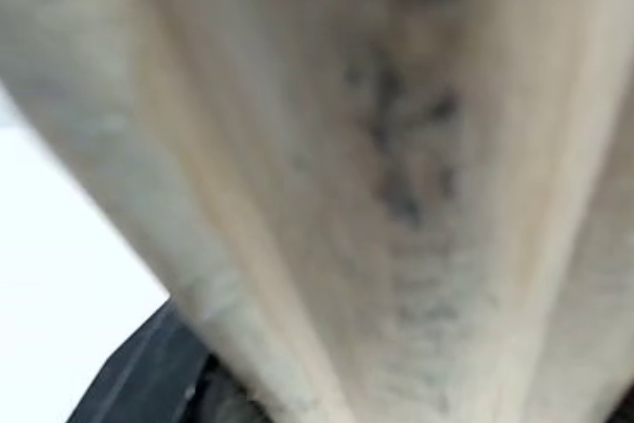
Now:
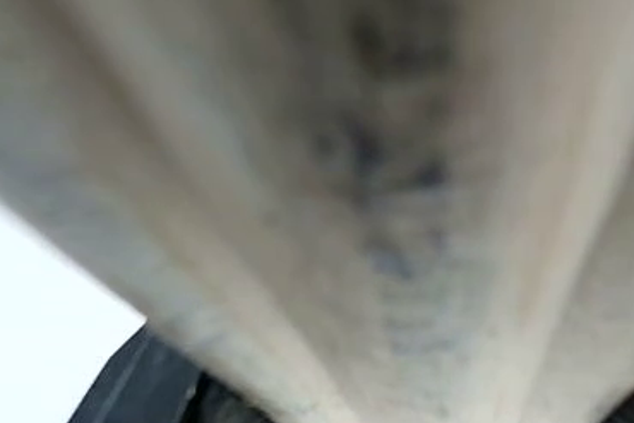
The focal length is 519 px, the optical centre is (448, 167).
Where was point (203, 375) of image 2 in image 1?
on the gripper
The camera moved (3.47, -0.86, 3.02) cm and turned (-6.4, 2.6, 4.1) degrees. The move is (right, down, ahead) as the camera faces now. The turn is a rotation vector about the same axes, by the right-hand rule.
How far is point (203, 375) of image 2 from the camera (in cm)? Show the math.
In image 1: it moves with the camera, so can't triangulate
Depth by eye ≈ 6.0 cm
